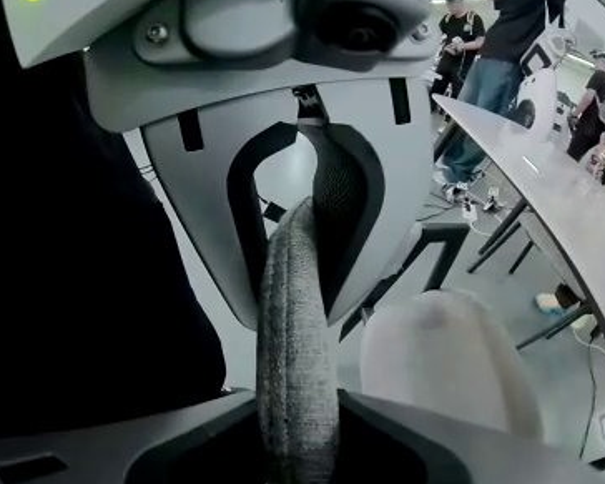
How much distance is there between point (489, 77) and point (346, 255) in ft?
6.33

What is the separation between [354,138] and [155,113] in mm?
99

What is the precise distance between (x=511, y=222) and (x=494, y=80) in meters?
0.94

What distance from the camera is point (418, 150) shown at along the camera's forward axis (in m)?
0.11

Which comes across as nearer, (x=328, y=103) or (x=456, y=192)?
(x=328, y=103)

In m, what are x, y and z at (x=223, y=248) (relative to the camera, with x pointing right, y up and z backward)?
(-0.037, -0.003, -0.116)

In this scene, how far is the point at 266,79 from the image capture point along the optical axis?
4.37 inches

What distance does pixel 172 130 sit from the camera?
0.11 metres

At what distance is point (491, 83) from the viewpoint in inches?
48.96

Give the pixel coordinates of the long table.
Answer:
[575, 240]

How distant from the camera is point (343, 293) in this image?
12.9 cm

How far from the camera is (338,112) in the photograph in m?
0.11

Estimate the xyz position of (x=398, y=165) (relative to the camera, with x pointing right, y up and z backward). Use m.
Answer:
(0.045, 0.037, -0.114)

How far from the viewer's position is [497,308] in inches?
44.99

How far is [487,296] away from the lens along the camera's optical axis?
1.19 metres

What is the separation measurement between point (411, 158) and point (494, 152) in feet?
1.73
